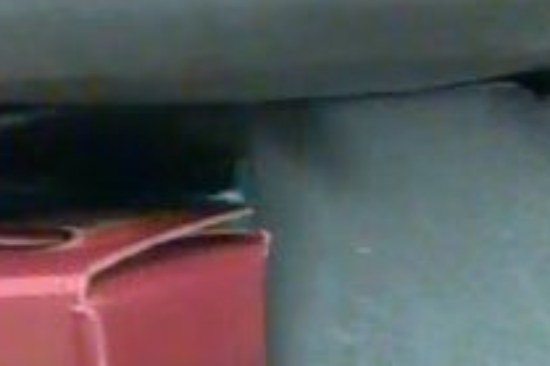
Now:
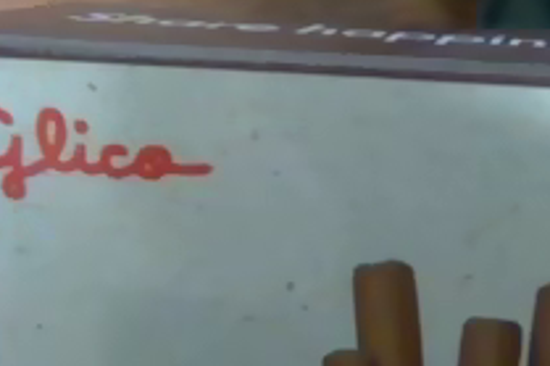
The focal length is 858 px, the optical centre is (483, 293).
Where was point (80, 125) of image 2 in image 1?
out of view
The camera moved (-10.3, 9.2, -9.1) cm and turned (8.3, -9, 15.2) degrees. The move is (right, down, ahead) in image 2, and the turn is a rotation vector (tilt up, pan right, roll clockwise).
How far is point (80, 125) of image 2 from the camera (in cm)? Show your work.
In image 1: out of view, so can't triangulate
Estimated depth ≈ 5.6 cm
